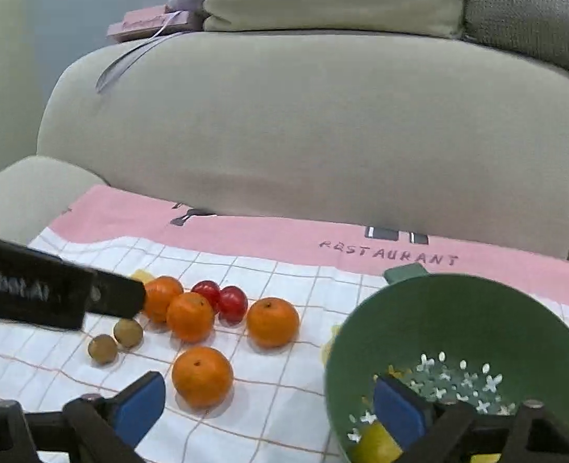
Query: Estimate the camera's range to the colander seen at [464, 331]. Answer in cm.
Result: 29.1cm.
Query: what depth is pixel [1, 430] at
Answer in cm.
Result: 6.0cm.
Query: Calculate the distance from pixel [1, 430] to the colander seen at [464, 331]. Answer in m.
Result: 0.315m.
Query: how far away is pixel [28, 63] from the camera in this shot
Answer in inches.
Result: 45.5in.
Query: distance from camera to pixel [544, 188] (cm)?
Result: 45.4cm.
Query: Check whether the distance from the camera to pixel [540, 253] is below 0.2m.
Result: Nope.
